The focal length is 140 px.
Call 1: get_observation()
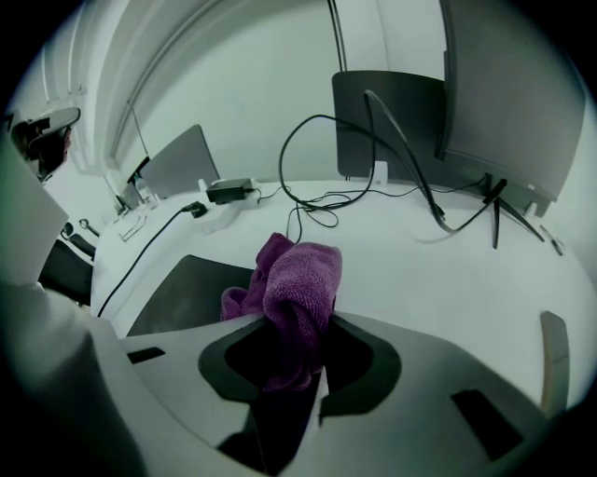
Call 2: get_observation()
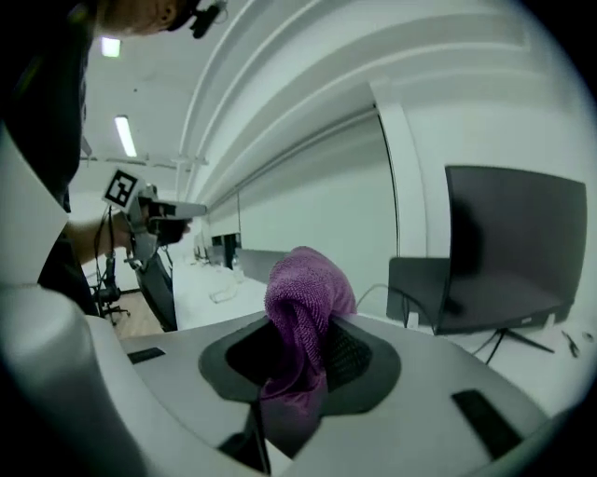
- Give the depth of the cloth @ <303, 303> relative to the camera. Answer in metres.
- 0.075 meters
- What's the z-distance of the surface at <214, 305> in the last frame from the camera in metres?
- 0.651 meters
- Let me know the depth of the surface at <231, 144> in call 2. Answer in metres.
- 1.122 meters
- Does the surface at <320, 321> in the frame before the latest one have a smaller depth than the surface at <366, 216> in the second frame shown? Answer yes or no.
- Yes
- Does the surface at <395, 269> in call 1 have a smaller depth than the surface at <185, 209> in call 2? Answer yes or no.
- Yes
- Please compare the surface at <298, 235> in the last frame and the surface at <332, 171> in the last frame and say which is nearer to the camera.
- The surface at <332, 171> in the last frame
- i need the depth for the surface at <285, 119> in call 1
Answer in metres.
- 0.488 meters
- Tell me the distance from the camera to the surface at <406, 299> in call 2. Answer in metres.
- 0.397 meters
